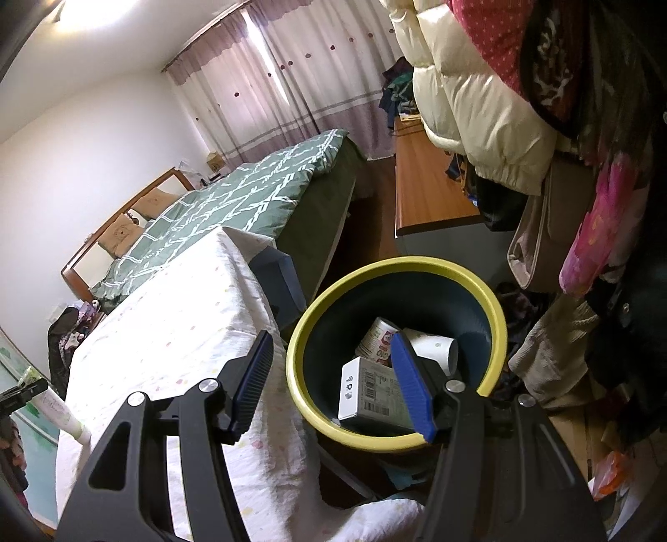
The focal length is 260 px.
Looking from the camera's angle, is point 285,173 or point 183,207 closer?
point 285,173

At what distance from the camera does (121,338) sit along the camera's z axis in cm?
37.6

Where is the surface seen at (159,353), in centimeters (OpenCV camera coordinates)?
(-24.1, 11.3, 28.8)

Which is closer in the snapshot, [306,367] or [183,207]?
[306,367]

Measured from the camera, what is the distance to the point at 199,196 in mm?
2288

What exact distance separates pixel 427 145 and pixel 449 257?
2.062 feet

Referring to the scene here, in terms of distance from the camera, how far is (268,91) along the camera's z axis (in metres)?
2.348

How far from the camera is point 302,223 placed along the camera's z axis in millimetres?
1061

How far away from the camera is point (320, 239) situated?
1.174 metres

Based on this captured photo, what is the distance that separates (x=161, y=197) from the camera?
2.231 meters

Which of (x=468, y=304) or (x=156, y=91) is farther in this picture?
(x=156, y=91)

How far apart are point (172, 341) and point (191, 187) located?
309.0 centimetres

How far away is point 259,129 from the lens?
2684 mm

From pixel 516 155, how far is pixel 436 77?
12.9 cm

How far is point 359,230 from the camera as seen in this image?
1.801 meters

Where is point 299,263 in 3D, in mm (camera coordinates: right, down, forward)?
(-122, -37, 993)

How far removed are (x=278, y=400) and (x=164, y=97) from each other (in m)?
3.934

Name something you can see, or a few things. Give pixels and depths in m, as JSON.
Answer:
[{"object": "yellow-rimmed bin", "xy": [496, 309], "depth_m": 0.207}, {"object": "box", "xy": [367, 394], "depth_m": 0.248}]
